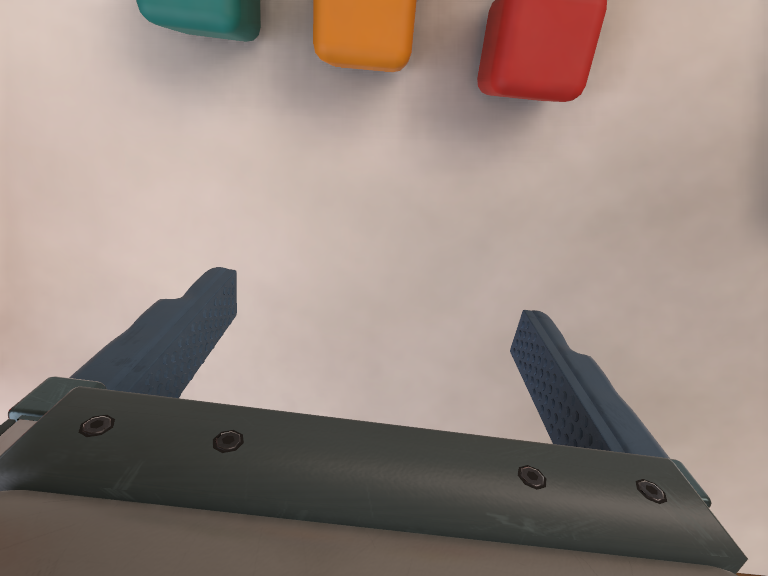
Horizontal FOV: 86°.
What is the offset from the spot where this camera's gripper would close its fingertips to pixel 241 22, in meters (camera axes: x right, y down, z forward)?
(-0.066, -0.136, 0.035)

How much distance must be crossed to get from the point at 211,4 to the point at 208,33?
0.069ft

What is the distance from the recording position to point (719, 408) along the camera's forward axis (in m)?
0.344

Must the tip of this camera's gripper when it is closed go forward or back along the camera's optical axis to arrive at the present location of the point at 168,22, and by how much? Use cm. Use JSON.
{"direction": "forward", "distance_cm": 3.0}

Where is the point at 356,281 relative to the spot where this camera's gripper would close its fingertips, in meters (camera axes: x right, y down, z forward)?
(-0.018, -0.014, 0.135)

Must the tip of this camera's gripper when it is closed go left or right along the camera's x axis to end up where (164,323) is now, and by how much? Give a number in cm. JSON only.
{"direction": "left", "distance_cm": 5.9}

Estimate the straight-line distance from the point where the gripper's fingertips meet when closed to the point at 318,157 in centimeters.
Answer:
14.0

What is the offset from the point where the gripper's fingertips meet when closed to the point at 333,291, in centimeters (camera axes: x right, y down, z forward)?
(-3.5, -0.7, 13.8)

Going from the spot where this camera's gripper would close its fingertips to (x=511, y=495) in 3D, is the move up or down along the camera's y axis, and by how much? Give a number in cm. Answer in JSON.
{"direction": "down", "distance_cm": 2.3}

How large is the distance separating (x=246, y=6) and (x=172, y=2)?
33 mm

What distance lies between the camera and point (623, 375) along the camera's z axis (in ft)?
1.086

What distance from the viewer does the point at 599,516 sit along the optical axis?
0.211 ft

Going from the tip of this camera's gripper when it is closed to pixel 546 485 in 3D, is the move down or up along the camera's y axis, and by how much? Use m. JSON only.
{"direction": "down", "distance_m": 0.023}

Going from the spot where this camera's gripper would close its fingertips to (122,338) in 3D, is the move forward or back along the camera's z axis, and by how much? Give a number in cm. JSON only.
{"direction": "back", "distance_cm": 5.6}

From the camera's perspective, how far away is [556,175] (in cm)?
26.5

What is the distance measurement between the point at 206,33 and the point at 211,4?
23 mm

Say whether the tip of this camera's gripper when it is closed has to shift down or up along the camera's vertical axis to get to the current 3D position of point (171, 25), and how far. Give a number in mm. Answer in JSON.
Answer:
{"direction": "up", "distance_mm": 134}

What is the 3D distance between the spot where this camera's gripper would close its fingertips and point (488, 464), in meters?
0.097

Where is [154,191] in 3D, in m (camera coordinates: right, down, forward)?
(-0.151, -0.063, 0.272)

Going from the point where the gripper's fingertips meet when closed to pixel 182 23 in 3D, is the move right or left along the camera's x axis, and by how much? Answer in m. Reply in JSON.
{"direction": "left", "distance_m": 0.092}
